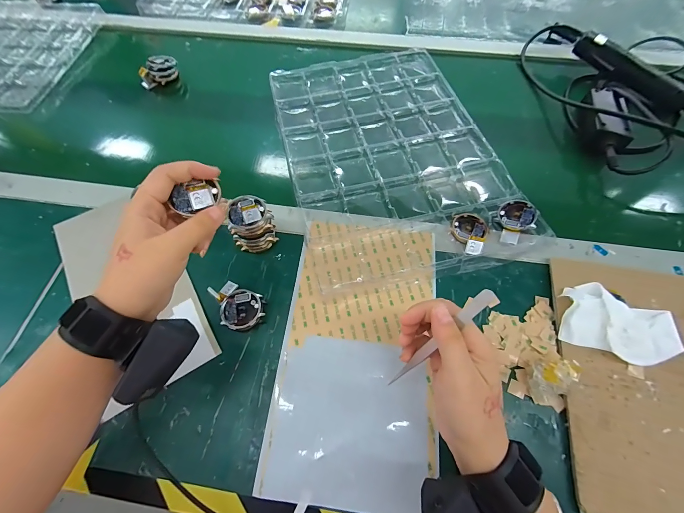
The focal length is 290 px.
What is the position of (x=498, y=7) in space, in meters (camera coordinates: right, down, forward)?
(0.346, -0.551, 0.648)

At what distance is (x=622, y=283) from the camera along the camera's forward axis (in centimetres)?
35.5

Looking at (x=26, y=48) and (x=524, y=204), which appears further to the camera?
(x=26, y=48)

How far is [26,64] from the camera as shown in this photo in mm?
553

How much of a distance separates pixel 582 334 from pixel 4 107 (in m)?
0.932

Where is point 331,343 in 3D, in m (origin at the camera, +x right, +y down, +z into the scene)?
(-0.011, 0.097, 0.328)

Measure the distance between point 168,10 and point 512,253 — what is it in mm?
846

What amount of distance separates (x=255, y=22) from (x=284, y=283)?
1.988 feet

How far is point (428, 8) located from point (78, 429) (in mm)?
899

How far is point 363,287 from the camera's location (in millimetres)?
357

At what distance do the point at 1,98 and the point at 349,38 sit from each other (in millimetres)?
654

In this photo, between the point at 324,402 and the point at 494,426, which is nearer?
the point at 494,426

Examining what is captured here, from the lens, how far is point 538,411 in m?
0.296

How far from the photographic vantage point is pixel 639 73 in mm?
499

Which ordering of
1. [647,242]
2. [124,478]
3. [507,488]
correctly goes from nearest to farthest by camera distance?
[507,488], [124,478], [647,242]

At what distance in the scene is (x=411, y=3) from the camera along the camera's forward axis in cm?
65.6

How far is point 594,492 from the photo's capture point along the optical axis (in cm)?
25.9

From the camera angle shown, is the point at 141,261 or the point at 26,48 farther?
the point at 26,48

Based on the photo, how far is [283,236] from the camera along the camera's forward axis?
38.9cm

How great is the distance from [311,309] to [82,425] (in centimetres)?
21.9

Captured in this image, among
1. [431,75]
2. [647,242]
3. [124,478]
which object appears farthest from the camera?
[431,75]

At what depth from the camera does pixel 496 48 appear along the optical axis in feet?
1.918

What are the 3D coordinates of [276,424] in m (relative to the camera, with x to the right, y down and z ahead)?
(-0.065, 0.168, 0.293)
